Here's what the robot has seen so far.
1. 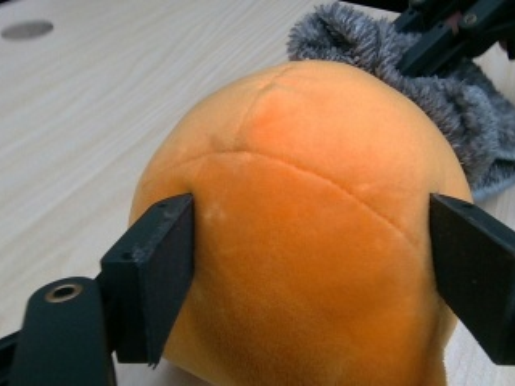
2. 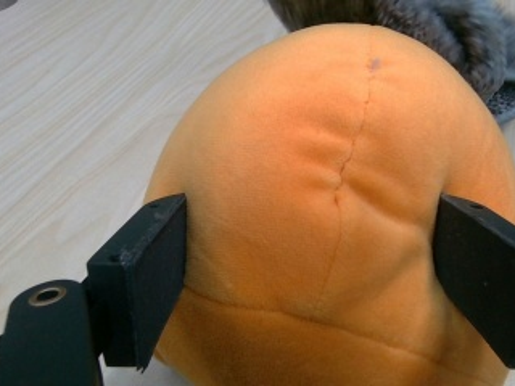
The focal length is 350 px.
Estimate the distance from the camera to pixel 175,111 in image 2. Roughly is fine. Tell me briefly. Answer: 9in or so.
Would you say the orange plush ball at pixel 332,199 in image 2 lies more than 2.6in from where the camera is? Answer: Yes
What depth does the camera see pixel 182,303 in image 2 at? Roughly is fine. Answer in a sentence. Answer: It's 4in away.
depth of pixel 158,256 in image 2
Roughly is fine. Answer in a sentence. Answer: Pixel 158,256 in image 2 sits about 3in away.
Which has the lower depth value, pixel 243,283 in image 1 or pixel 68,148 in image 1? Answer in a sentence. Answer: Pixel 243,283 in image 1 is in front.
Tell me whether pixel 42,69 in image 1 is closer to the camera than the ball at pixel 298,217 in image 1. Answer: No
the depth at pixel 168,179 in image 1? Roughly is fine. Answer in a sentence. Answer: It's roughly 4in from the lens.
